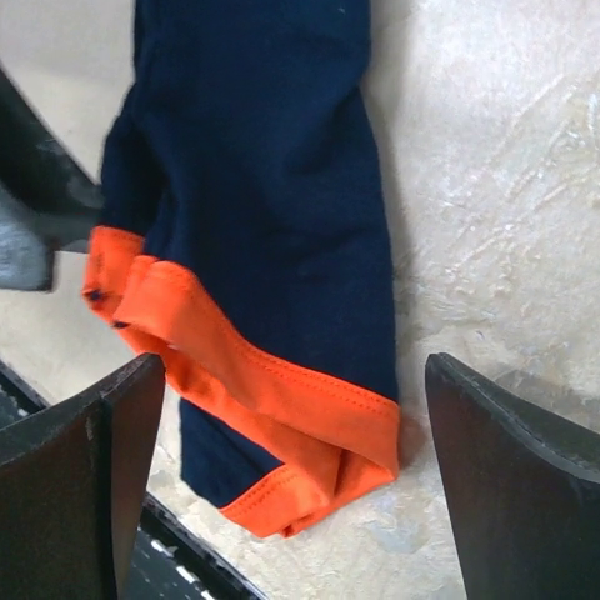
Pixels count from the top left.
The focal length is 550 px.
To grab the fabric at (x=240, y=274), do I steer left or right?
Answer:
left
Would the hand remain short of the fabric at (x=240, y=274) following a 0.76 inches forward move along its axis?
Answer:
yes
